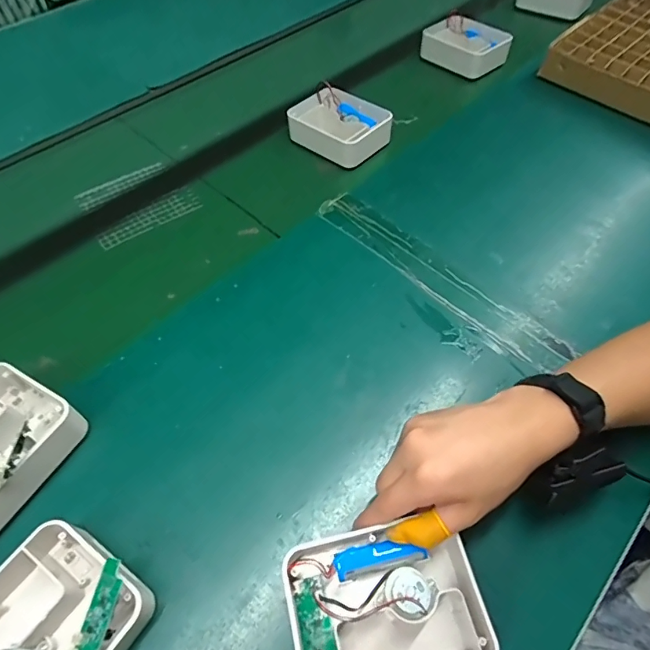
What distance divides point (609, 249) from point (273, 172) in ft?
1.428

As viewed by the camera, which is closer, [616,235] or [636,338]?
[636,338]

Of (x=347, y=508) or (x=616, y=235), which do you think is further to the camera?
(x=616, y=235)

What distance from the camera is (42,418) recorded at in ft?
1.319

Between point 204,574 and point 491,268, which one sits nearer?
point 204,574

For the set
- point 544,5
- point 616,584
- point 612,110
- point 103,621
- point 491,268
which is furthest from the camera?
point 544,5

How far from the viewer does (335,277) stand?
1.649 ft

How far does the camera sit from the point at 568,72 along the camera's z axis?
671 mm

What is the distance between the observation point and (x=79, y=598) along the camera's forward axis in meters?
0.323

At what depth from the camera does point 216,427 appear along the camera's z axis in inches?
16.16

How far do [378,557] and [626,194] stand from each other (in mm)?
544

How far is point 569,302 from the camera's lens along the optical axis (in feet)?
1.590

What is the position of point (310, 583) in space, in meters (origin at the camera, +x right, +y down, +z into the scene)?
(-0.011, 0.189, 0.327)

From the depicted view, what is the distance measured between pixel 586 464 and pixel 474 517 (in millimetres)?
99

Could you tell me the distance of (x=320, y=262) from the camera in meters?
0.515

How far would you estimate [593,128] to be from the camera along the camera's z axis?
64.7 centimetres

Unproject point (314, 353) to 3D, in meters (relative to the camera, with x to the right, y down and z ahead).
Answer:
(-0.011, 0.029, 0.452)

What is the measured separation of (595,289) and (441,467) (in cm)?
32.5

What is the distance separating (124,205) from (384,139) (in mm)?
365

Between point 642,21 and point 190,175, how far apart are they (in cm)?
77.2

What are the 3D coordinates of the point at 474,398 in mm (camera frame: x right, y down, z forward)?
(142, 70, 428)

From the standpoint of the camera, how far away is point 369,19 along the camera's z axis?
107.0 cm

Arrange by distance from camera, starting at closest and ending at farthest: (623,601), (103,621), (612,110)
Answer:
(103,621) → (623,601) → (612,110)
